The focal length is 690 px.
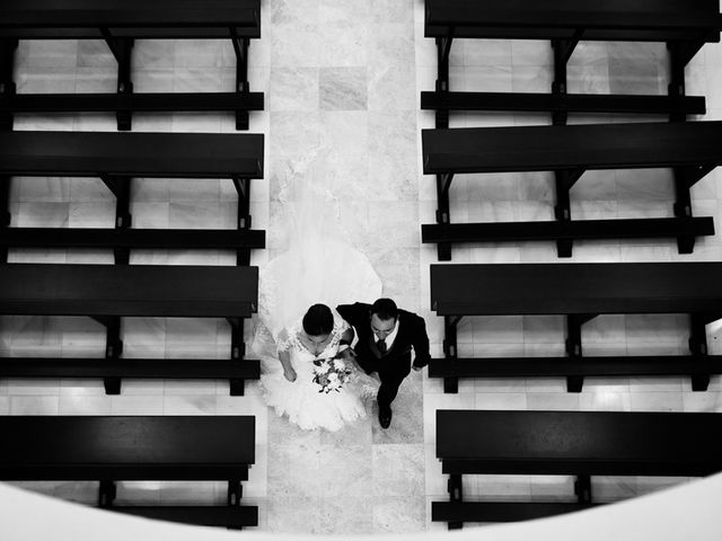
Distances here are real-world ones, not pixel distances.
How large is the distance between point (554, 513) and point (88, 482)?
113 inches

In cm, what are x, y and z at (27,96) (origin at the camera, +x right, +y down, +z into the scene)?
(-222, -116, 463)

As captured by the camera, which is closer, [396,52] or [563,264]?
[563,264]

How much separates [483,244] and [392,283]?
665 millimetres

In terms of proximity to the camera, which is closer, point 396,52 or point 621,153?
point 621,153

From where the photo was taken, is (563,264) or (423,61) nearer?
(563,264)

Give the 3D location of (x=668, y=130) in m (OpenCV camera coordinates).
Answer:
(1.79, -0.82, 4.04)

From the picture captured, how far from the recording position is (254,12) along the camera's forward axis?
166 inches

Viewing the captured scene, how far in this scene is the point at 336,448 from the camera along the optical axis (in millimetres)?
4344

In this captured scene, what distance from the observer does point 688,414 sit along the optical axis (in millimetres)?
3834

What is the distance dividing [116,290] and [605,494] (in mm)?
3195

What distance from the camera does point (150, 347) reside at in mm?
4441

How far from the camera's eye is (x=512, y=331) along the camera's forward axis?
450 cm

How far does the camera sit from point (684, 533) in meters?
2.02

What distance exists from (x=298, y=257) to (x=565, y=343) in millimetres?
1804

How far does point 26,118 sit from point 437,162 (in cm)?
283

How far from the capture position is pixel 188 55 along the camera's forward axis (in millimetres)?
4809

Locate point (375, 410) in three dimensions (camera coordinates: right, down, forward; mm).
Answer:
(89, 884, 4367)

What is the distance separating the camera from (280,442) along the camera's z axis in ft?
14.2

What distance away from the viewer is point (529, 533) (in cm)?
207

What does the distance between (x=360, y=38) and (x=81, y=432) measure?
310 cm
